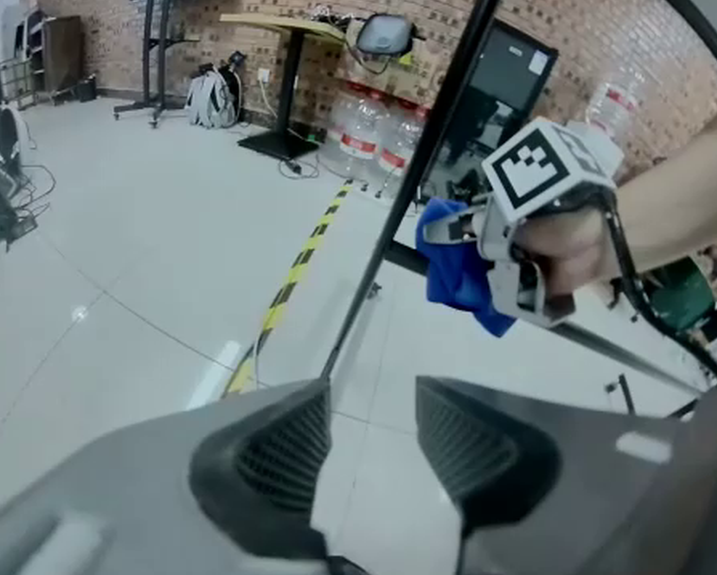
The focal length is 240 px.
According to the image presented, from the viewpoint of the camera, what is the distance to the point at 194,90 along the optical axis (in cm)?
103.5

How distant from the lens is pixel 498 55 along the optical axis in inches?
25.68

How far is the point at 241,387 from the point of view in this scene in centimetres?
46.0

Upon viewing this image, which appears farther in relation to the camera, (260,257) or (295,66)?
(295,66)

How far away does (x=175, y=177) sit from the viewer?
2.699 feet

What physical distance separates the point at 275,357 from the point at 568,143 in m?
0.58

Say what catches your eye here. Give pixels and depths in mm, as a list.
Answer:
- cloth (457, 278): 251 mm

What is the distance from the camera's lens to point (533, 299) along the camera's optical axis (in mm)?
176

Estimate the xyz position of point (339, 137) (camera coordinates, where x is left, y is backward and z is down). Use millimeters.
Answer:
(102, -1104, -767)

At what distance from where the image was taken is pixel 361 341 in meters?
0.61

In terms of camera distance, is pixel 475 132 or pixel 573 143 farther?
pixel 475 132

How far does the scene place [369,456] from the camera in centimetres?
44.3

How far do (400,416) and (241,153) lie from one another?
1330 mm

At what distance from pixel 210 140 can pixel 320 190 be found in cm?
77.3

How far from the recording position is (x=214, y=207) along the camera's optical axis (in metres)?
0.77

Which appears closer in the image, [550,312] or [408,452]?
[550,312]

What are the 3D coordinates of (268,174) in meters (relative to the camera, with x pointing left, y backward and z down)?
(0.416, -1.006, -0.514)

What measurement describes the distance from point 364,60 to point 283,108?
1.710 feet
